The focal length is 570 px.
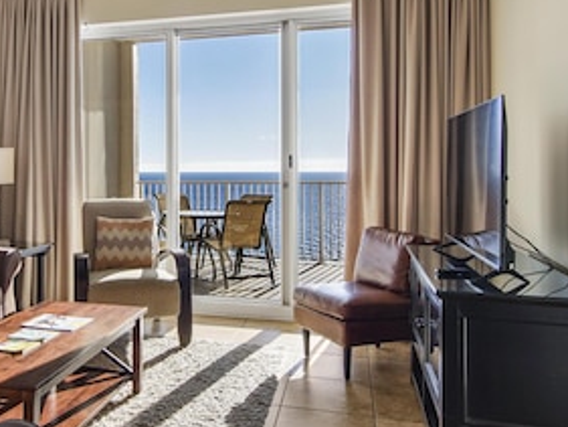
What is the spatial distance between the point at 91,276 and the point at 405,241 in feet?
6.56

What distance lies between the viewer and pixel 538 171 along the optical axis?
3.03m

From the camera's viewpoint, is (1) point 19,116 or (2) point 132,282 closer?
(2) point 132,282

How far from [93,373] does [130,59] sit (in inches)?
105

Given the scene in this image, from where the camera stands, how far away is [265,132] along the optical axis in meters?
4.49

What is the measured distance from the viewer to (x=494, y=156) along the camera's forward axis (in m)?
2.42

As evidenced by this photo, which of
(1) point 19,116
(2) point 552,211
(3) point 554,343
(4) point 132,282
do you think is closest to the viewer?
(3) point 554,343

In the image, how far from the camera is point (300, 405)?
2980 millimetres

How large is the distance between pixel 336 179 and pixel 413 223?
102cm

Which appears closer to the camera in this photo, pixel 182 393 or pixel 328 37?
pixel 182 393

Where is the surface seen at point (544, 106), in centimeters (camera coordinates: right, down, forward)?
(121, -53, 292)

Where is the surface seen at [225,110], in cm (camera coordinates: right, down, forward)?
(-49, -84, 451)

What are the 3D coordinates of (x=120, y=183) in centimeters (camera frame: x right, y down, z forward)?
(-142, -26, 471)

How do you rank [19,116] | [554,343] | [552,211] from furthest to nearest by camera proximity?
1. [19,116]
2. [552,211]
3. [554,343]

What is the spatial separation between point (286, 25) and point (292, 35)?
0.32ft

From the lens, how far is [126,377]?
2951 millimetres

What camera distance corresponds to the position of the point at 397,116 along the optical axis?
4.06 metres

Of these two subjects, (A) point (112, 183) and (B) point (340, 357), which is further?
(A) point (112, 183)

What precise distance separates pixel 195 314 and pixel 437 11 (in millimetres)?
2861

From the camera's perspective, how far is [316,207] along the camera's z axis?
17.3ft

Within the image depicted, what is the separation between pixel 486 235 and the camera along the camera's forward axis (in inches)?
101

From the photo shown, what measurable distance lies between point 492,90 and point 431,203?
0.83 metres

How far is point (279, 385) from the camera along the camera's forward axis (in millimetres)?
3210
